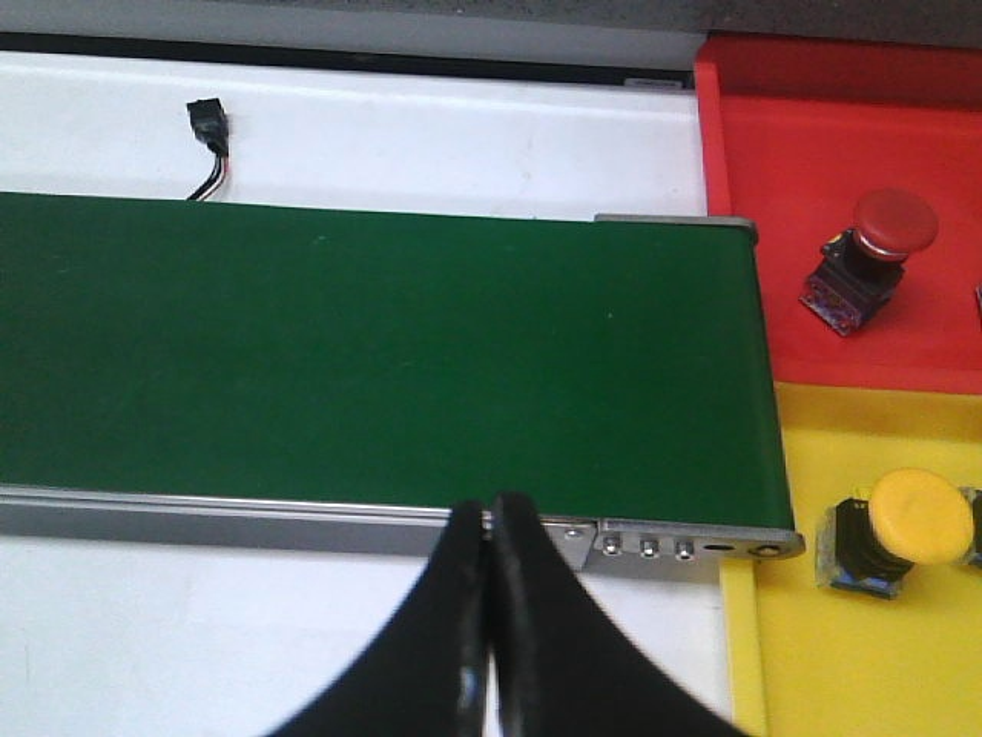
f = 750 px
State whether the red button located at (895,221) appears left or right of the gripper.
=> right
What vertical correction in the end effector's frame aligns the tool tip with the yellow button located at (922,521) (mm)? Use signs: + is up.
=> -88
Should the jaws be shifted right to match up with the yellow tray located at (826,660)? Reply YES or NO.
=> YES
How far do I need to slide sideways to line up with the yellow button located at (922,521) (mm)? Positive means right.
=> +159
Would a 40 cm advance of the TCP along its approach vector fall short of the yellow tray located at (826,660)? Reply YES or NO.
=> NO
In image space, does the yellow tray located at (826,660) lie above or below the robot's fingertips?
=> below
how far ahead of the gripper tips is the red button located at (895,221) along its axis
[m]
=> 0.256
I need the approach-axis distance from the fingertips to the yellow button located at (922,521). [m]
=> 0.147
